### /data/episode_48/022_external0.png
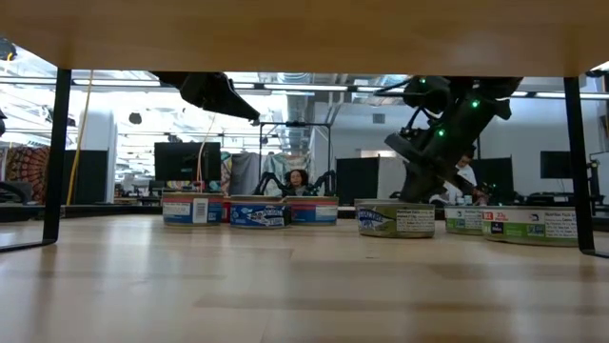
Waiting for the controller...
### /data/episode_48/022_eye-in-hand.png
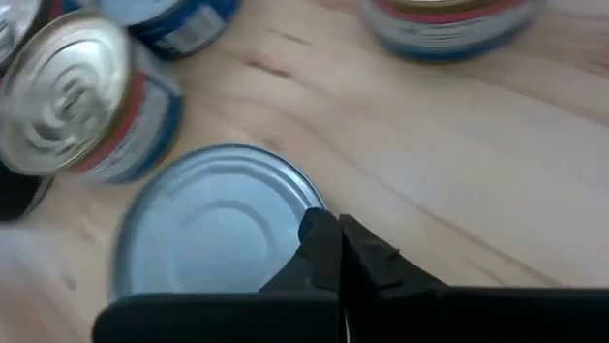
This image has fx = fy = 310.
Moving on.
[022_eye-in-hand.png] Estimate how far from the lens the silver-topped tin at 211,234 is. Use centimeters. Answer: Seen from the camera, the silver-topped tin at 211,234 lies at a depth of 13.8 cm.
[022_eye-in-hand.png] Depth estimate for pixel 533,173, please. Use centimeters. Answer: The image puts pixel 533,173 at a depth of 11.8 cm.
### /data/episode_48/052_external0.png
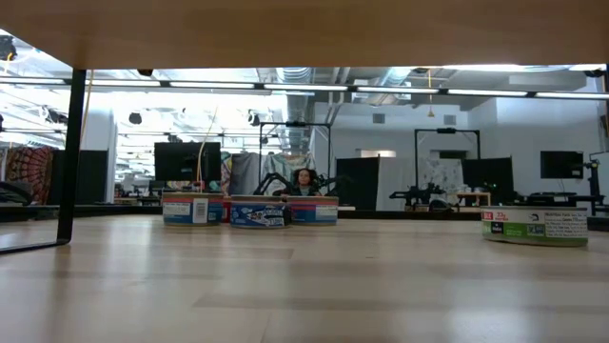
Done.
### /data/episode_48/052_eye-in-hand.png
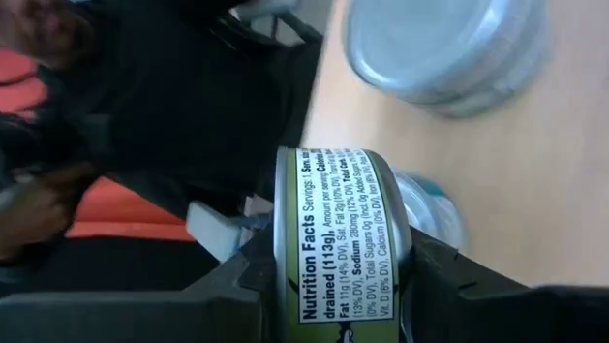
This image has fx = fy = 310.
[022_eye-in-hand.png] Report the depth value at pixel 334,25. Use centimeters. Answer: Pixel 334,25 lies at roughly 15.9 cm from the camera.
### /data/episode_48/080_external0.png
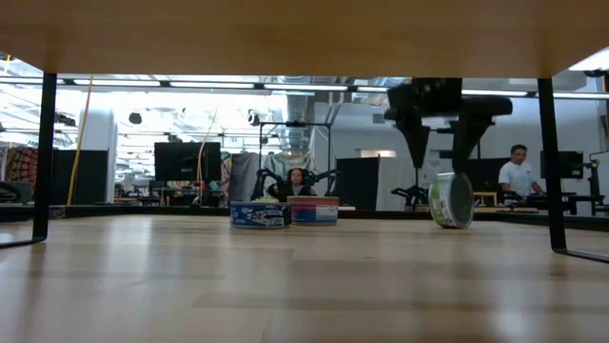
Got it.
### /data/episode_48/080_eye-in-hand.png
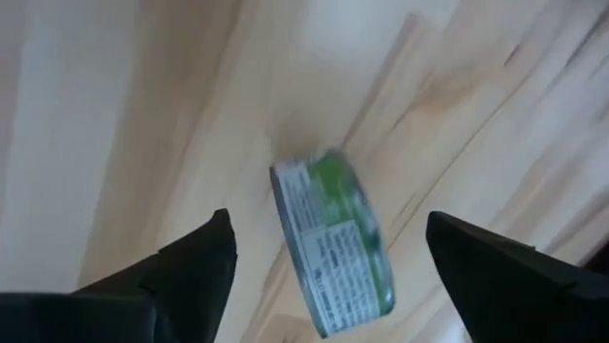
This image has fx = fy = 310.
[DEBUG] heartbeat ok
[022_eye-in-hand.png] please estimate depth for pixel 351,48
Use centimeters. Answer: From where the picture was taken, pixel 351,48 is about 15.3 cm away.
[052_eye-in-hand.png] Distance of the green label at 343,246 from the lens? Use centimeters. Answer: Measured from the camera, the green label at 343,246 is 7.8 cm away.
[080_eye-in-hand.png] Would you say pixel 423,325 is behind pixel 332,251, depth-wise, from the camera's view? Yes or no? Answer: Yes.
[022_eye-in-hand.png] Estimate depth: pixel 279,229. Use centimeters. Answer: The distance from the camera to pixel 279,229 is 13.0 cm.
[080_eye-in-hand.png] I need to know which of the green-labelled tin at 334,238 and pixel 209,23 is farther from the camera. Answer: In terms of distance to the camera, between the green-labelled tin at 334,238 and pixel 209,23 the larger belongs to pixel 209,23.
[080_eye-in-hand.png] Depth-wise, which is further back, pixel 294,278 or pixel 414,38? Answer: Of pixel 294,278 and pixel 414,38, the one sitting further away is pixel 294,278.
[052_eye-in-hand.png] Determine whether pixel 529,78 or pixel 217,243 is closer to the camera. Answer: Between pixel 529,78 and pixel 217,243, the one that comes first in depth is pixel 529,78.
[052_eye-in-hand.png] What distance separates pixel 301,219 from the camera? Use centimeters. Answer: Along the camera's viewing axis, pixel 301,219 is 8.1 cm out.
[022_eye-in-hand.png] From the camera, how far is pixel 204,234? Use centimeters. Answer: Pixel 204,234 is at a depth of 13.9 cm.
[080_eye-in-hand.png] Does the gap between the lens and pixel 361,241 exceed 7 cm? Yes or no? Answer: Yes.
